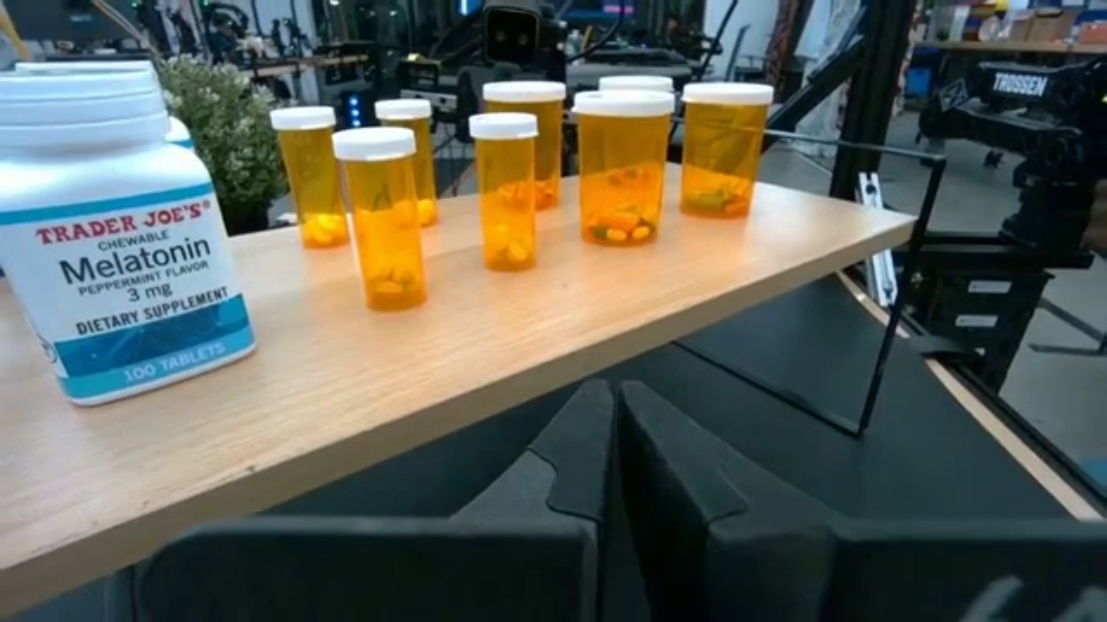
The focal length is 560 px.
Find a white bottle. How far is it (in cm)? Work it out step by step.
Position in the image: (113, 234)
Edges: (64, 73), (152, 388)
Apparent size = √((152 − 64)² + (388 − 73)²) = 327 px
Actual size ≈ 8.2 cm
Distance = focal length × actual size / apparent size = 560 × 8.2 / 327 = 14.0 cm
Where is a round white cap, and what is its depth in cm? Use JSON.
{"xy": [308, 118], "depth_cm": 24.4}
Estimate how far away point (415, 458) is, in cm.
35.2
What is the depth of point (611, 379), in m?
0.43
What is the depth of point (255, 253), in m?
0.27
